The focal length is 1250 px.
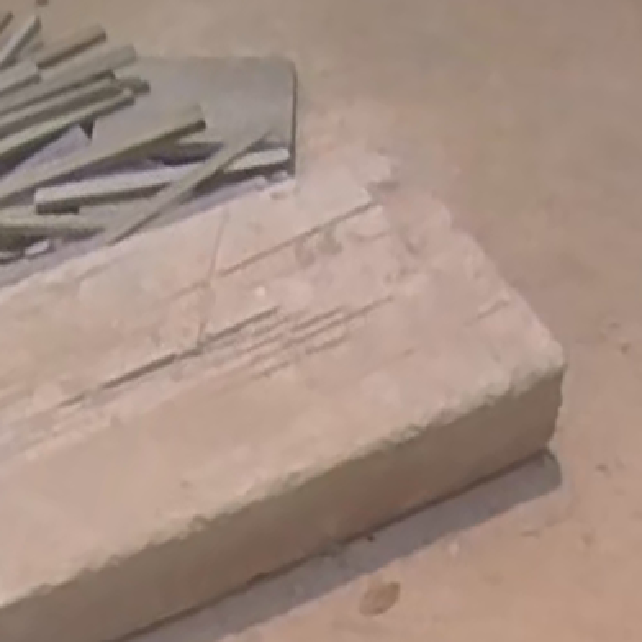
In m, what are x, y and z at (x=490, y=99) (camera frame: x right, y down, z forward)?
(0.133, -0.176, 1.009)

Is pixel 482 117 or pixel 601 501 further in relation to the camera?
pixel 482 117

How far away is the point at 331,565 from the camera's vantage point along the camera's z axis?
73.8cm

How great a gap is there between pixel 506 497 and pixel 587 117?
36.2cm

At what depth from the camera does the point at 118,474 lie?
25.61 inches

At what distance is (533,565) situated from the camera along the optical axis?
29.34 inches

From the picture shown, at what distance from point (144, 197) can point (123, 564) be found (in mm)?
316

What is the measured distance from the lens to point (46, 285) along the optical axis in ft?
2.41

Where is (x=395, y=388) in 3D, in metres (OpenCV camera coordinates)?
(0.040, 0.037, 0.694)

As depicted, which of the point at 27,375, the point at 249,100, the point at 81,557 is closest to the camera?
the point at 81,557

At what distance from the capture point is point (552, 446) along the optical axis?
2.587 ft

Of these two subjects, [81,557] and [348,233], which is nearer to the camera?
[81,557]

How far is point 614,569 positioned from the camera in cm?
74.7

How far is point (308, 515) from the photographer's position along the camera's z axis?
699 mm

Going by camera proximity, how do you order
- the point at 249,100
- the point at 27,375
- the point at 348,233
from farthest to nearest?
the point at 249,100 > the point at 348,233 > the point at 27,375

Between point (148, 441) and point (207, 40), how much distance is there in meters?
0.49

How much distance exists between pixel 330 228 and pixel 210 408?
0.492 feet

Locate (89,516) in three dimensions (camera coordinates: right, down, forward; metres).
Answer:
(-0.119, 0.101, 0.636)

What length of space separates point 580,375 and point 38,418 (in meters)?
0.35

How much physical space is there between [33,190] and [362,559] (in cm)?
34.9

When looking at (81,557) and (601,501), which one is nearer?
(81,557)

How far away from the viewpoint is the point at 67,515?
0.64m

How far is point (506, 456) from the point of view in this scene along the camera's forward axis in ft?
2.46
